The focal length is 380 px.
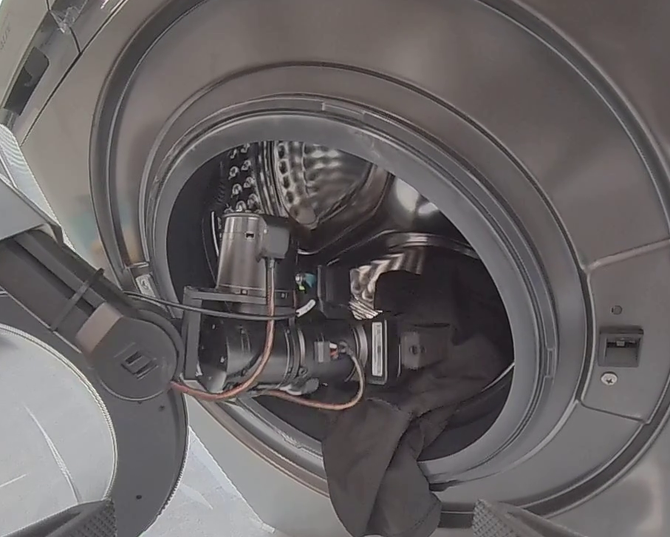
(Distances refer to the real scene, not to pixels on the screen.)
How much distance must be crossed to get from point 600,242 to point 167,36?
0.239 metres

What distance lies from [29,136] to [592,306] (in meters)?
0.467

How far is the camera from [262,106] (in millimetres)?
190

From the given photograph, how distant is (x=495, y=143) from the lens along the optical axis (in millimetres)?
154

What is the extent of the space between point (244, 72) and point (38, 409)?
362 mm

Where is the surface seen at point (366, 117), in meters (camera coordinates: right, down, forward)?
(0.015, -0.068, 0.171)

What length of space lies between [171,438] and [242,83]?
361 mm

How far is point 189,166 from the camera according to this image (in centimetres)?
23.6

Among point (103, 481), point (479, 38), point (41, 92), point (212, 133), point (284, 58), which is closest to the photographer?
point (479, 38)

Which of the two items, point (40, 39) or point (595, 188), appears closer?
point (595, 188)

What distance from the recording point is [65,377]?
0.307 m

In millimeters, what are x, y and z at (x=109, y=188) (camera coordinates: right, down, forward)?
(-186, -72, 288)

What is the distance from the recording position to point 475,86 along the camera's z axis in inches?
5.68

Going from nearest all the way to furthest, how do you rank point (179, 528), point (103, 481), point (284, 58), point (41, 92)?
point (284, 58), point (41, 92), point (103, 481), point (179, 528)

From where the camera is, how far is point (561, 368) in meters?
0.188

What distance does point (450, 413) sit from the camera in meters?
0.318

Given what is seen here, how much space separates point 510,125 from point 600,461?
0.206 meters

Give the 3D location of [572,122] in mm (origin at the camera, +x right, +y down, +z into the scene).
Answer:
(91, -56, 133)

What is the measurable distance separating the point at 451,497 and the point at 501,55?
31.9cm

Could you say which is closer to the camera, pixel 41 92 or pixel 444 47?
pixel 444 47

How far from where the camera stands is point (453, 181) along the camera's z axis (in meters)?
0.168

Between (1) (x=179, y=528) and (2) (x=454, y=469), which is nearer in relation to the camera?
(2) (x=454, y=469)

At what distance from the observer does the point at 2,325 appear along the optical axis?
271 mm
